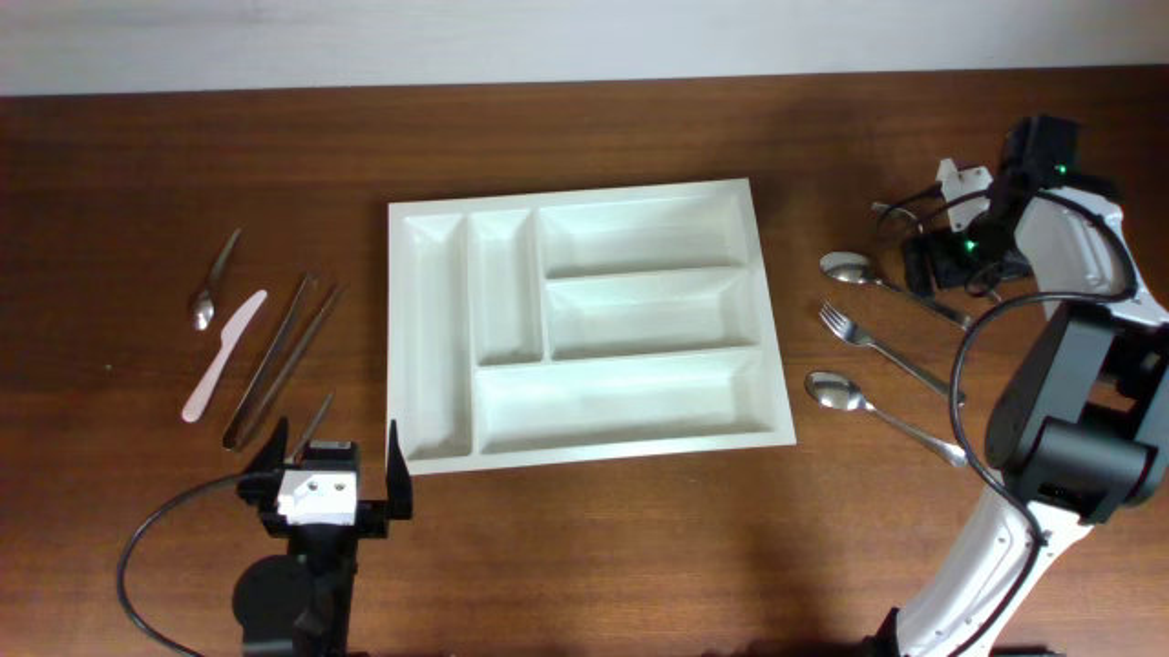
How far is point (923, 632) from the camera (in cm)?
66.1
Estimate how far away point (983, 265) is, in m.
0.83
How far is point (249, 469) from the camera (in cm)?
70.2
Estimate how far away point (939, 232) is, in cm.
87.5
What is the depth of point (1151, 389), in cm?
55.7
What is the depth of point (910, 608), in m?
0.69
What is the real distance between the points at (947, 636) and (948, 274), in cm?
37.9
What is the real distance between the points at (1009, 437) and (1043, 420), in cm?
3.1
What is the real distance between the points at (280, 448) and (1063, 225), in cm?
67.8
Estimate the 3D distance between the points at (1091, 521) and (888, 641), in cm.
22.4
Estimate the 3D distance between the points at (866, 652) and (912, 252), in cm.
41.5
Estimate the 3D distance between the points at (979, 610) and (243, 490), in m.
0.59
